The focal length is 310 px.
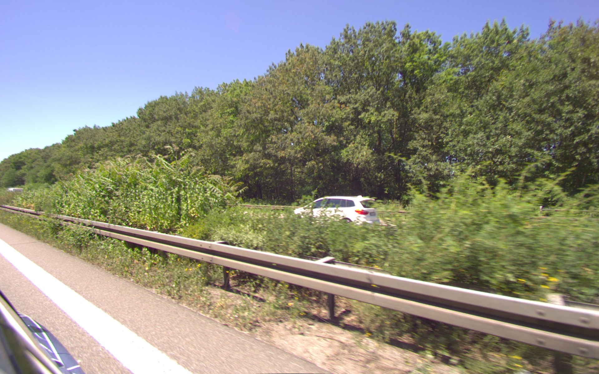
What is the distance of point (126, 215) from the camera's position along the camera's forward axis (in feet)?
23.0

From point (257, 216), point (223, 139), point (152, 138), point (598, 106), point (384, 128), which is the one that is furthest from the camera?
point (152, 138)

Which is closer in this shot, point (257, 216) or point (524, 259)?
point (524, 259)

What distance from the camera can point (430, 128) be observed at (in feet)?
121

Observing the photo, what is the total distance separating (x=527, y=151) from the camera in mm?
19947

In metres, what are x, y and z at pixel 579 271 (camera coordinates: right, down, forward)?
(2.02, 0.59, 2.21)

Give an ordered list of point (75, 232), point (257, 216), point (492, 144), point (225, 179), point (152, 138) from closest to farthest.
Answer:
point (257, 216)
point (225, 179)
point (75, 232)
point (492, 144)
point (152, 138)

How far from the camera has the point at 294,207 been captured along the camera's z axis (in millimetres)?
5190

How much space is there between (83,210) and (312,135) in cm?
2263

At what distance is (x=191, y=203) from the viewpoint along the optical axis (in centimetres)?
647

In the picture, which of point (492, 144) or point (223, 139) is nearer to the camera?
point (492, 144)

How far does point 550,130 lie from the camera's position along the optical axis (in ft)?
63.6

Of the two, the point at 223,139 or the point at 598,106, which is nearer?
the point at 598,106

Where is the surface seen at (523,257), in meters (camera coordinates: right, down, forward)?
(1.72, 0.53, 2.34)

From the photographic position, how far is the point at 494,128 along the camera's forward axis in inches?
899

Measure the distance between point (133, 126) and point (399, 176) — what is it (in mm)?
62191

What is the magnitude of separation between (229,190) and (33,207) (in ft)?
34.6

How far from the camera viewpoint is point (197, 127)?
52.2m

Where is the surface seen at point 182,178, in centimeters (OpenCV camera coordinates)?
(-261, -18, 726)

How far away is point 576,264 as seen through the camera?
2210mm

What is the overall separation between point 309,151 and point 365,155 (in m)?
5.35

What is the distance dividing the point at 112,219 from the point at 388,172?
30.2m

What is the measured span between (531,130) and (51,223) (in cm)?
2578
